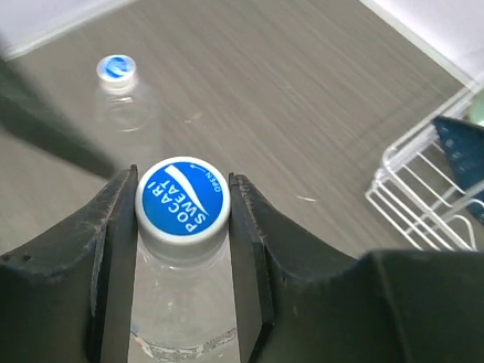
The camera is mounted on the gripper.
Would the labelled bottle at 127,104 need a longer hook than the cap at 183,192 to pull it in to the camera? yes
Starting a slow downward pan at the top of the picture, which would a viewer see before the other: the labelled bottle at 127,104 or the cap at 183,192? the labelled bottle
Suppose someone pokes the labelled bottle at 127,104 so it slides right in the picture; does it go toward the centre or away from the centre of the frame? toward the centre
